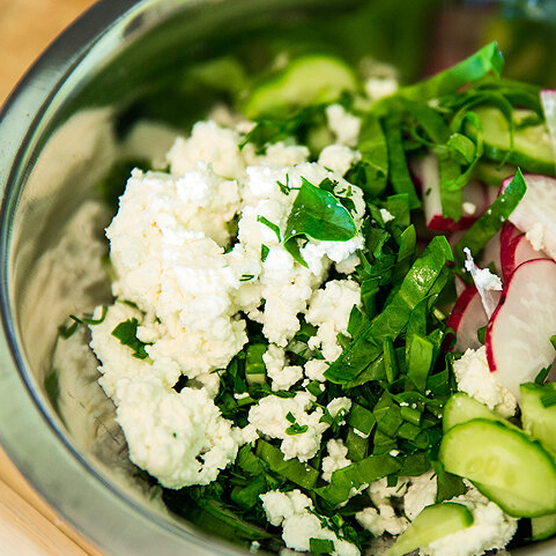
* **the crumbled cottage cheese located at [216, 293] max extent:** 9.3 cm
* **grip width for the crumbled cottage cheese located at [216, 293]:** 6.3 cm
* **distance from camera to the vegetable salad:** 26.3 cm
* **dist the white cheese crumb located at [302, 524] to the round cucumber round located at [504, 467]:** 5.3 cm
